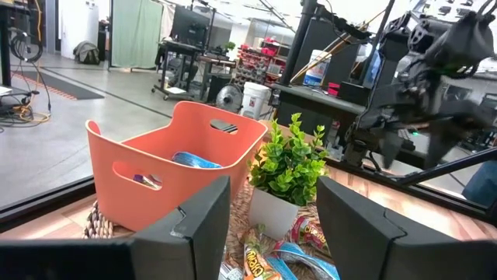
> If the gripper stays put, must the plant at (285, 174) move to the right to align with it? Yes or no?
No
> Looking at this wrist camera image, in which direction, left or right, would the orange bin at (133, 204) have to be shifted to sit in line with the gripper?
Right
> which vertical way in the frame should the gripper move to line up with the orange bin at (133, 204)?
Down
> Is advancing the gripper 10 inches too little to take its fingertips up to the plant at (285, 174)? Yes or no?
No
